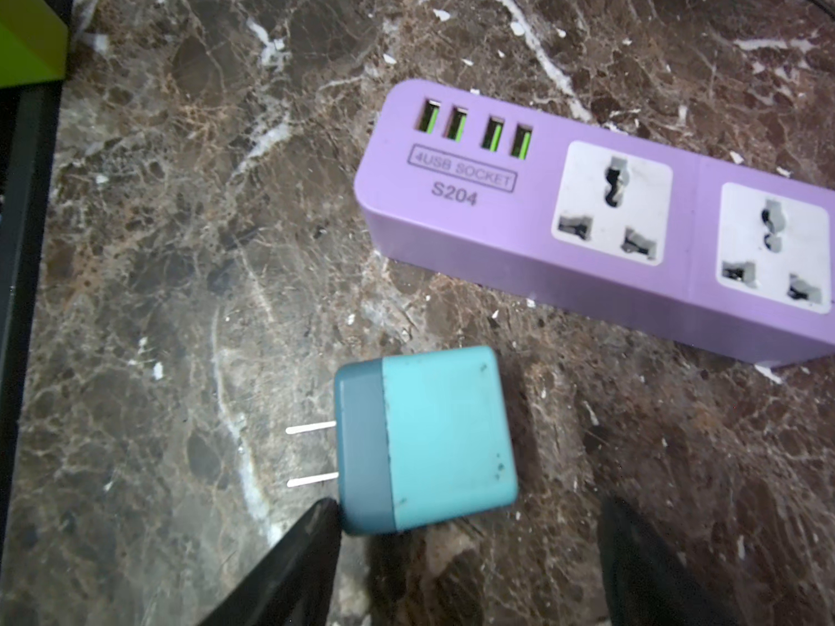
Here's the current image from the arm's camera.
To aim straight at the teal charger block located at (424, 439), how far up or down in the gripper frame should the gripper travel? [centimetres] Tell me briefly.
Around 1.4 cm up, I think.
So is the teal charger block located at (424, 439) left of the fingers, or right of them? Answer in a sentence.
The answer is left.
What's the forward offset of the teal charger block located at (424, 439) from the fingertips along the tool axis? [centimetres] Tell me briefly.
Roughly 1.0 cm.
